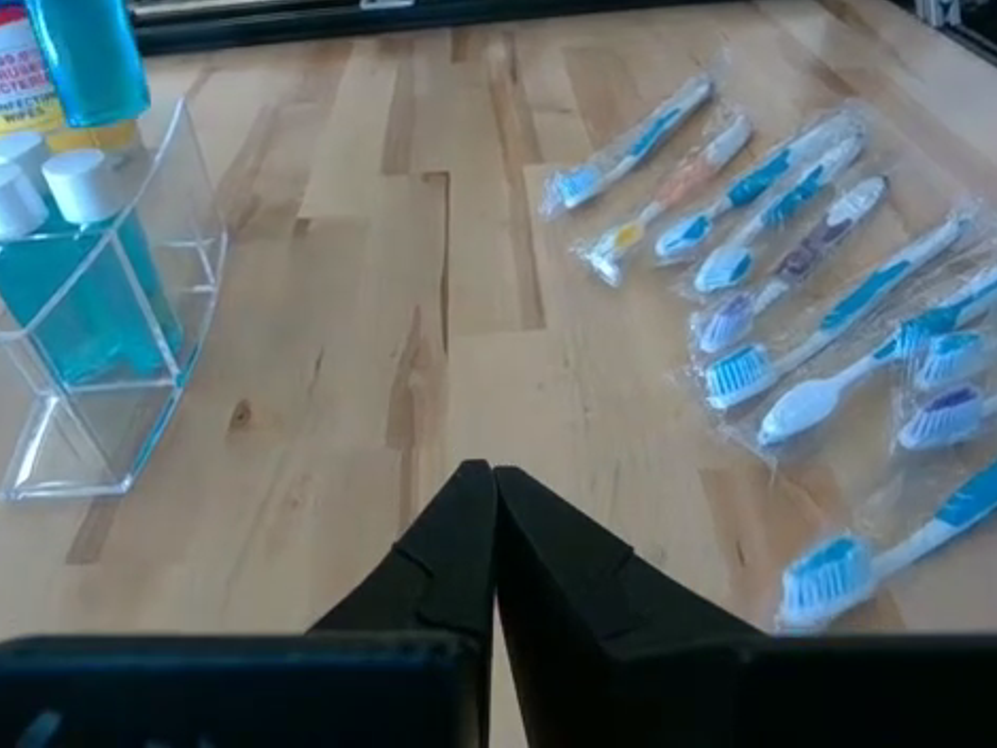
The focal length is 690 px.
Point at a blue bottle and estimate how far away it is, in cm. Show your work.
Position in the image: (94, 96)
Opposite edges: (44, 60), (133, 37)
Apparent size = sqrt((133 - 44)**2 + (60 - 37)**2) = 92 px
Actual size ~ 3.2 cm
Depth = focal length * actual size / apparent size = 690 * 3.2 / 92 = 24.0 cm
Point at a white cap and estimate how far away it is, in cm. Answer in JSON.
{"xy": [5, 202], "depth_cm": 24.6}
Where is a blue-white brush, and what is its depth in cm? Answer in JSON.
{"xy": [832, 579], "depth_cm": 19.1}
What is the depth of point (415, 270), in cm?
34.4
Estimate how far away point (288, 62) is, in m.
0.596
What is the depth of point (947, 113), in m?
0.413
